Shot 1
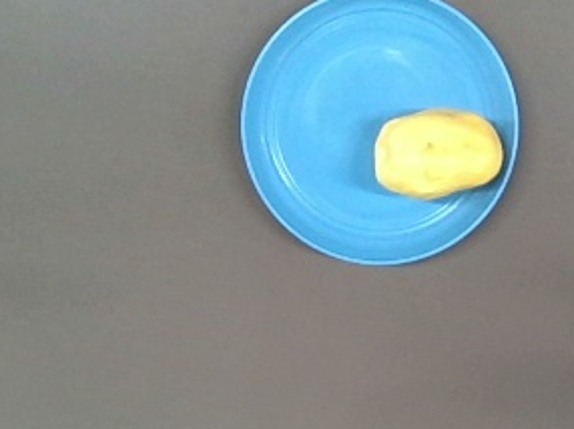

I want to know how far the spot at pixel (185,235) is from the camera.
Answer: 62.1 cm
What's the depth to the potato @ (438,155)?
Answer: 52.9 cm
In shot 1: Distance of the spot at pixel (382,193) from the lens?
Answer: 58.7 cm
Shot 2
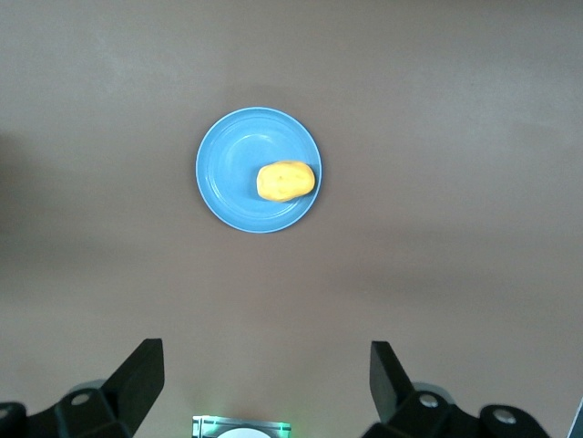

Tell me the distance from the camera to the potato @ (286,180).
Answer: 53.9 cm
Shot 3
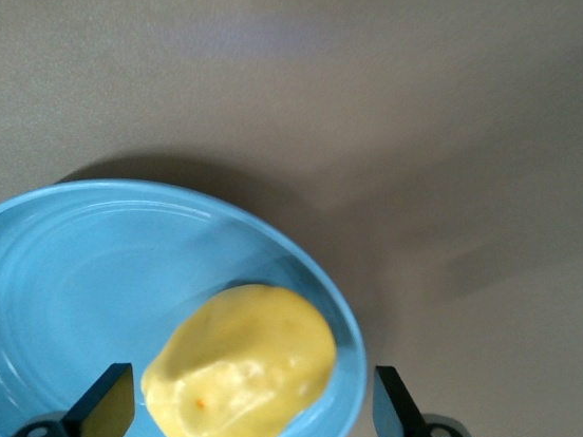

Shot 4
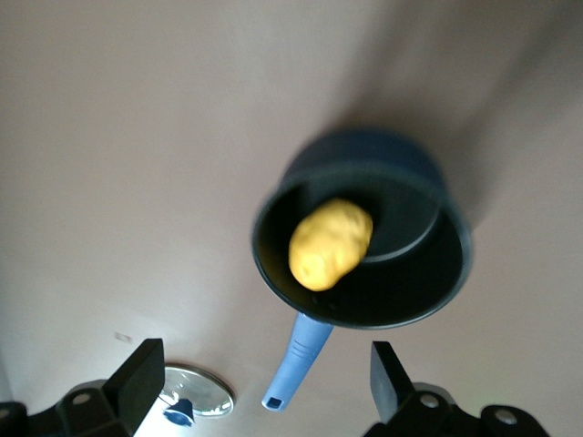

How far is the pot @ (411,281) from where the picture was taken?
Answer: 33.6 cm
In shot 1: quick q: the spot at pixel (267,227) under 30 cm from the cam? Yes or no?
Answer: no
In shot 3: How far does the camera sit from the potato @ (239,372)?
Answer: 15.6 cm
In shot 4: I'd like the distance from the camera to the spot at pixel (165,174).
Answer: 38.1 cm
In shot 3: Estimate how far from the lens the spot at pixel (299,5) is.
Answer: 14.5 cm
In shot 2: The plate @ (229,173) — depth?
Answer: 58.1 cm
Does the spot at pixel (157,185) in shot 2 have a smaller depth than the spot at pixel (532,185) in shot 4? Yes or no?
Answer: no
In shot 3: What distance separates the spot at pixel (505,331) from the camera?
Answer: 20.5 cm
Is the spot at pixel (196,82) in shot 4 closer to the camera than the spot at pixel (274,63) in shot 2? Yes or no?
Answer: yes
